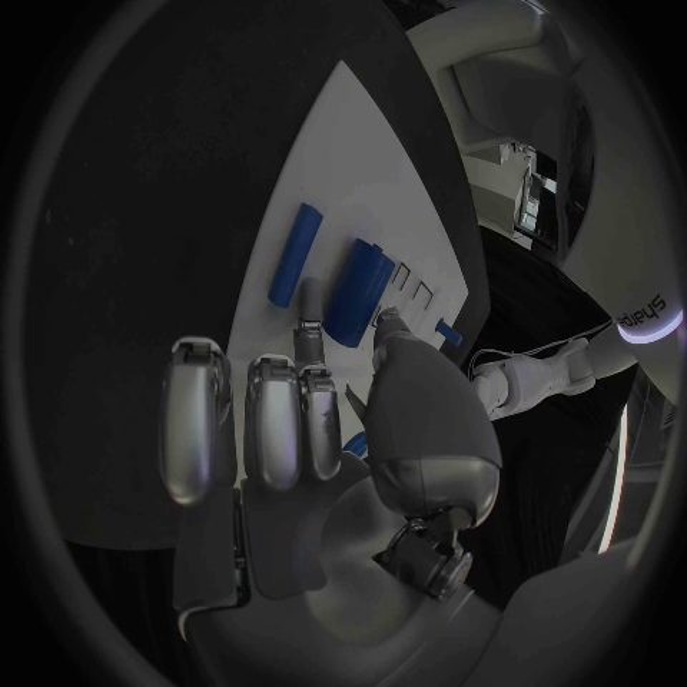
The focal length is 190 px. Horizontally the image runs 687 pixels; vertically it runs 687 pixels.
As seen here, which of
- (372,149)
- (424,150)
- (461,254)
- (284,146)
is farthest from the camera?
(461,254)

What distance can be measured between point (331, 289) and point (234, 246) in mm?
75

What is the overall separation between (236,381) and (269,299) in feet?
0.19

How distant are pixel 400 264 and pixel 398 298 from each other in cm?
2.9

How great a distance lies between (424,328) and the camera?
261 millimetres

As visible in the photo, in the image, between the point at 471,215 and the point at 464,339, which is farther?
the point at 464,339

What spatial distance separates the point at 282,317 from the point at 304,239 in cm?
4.9

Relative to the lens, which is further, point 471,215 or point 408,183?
point 471,215

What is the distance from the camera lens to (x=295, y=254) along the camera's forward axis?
0.10 metres

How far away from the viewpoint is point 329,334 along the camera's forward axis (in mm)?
138

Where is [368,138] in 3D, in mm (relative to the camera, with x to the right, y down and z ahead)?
(20, -111, 102)

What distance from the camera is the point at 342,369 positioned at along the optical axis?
203 mm

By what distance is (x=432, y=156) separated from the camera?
139 millimetres

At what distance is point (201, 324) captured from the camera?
0.10 metres

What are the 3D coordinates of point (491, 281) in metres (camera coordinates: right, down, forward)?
(1.070, -0.341, 1.066)

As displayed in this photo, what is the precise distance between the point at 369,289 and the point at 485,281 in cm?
46.1

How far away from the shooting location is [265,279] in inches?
4.38

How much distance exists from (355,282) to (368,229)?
0.137 feet

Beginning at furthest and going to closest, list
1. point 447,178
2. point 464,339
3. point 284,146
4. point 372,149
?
point 464,339 → point 447,178 → point 372,149 → point 284,146

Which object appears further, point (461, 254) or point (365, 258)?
point (461, 254)

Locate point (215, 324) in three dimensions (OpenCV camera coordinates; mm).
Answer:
(-79, -9, 107)

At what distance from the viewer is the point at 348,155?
101mm

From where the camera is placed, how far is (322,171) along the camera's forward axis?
9.9 centimetres
